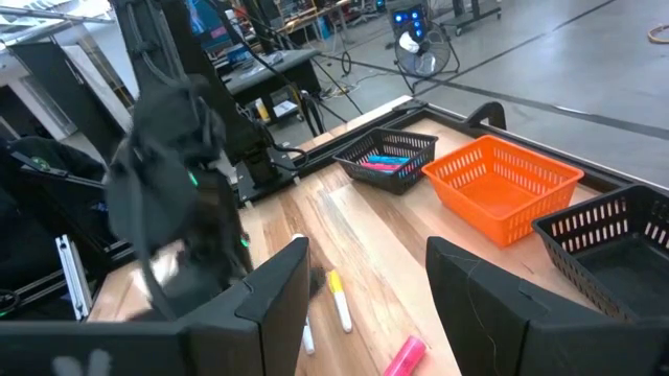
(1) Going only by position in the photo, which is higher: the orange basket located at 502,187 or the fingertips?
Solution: the orange basket located at 502,187
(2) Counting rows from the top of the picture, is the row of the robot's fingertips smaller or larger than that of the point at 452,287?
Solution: smaller
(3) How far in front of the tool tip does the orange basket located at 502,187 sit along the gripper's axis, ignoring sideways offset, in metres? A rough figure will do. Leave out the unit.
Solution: 0.33
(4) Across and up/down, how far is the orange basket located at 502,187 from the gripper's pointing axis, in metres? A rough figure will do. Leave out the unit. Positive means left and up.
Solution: [-0.21, -0.10]
